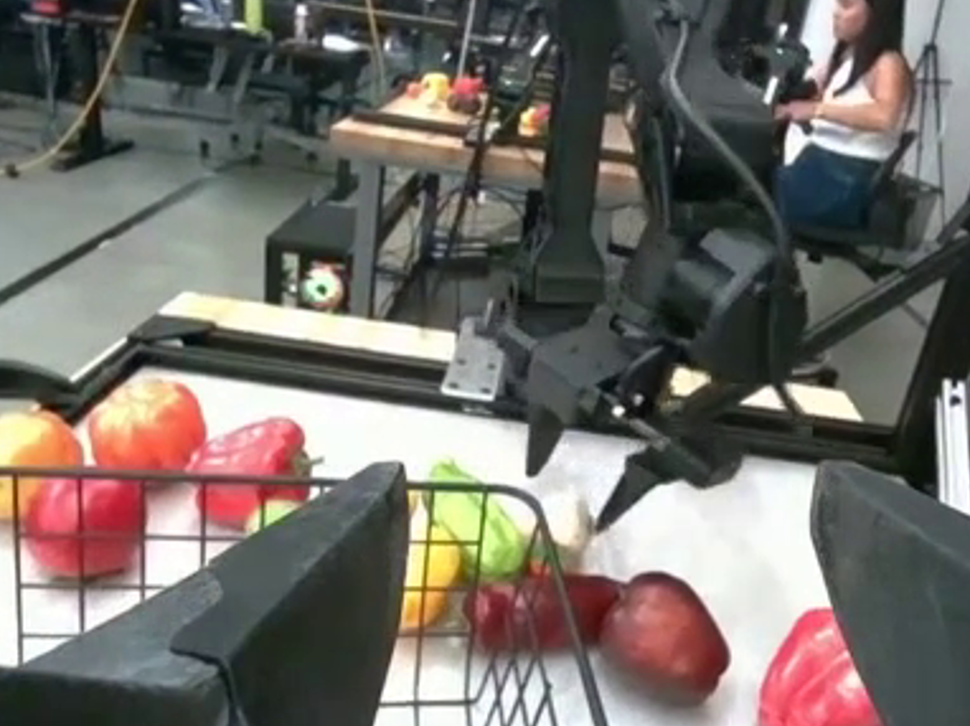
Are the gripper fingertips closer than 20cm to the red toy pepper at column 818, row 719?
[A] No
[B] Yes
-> A
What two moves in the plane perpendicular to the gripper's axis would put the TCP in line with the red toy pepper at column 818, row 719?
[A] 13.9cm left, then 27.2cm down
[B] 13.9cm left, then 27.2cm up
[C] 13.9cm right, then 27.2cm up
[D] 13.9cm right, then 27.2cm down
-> D
